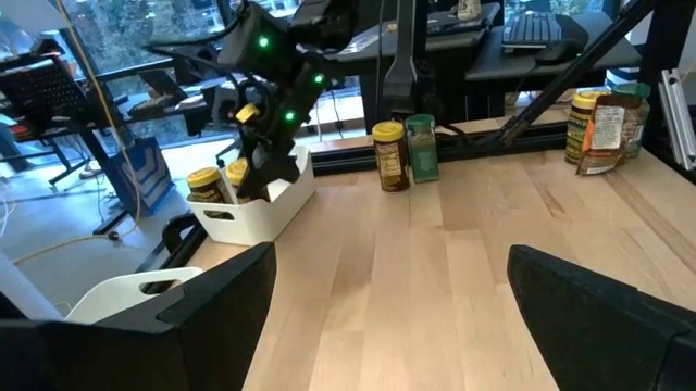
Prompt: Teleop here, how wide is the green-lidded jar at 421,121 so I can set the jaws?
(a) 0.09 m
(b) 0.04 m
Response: b

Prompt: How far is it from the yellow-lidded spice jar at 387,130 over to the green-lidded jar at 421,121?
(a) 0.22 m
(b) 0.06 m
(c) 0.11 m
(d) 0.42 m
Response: b

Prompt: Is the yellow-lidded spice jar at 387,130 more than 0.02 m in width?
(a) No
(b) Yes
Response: b

